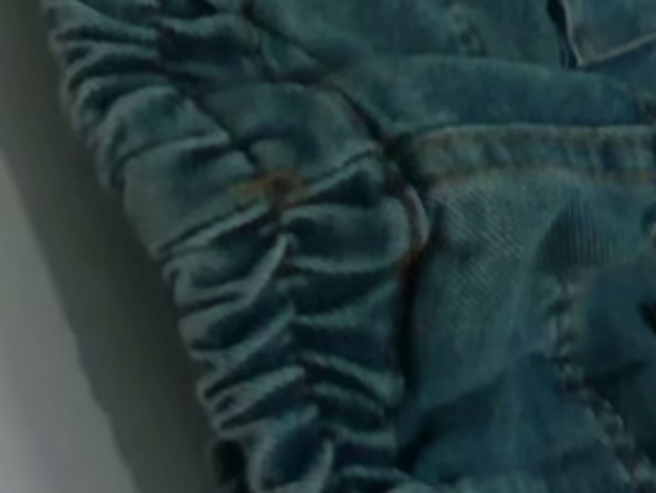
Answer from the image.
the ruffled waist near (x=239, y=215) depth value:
21cm
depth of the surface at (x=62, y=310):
22cm
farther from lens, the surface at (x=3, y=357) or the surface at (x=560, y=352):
the surface at (x=560, y=352)
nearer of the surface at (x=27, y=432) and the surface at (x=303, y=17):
the surface at (x=27, y=432)
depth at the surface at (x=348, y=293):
22cm
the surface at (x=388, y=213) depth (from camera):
23cm
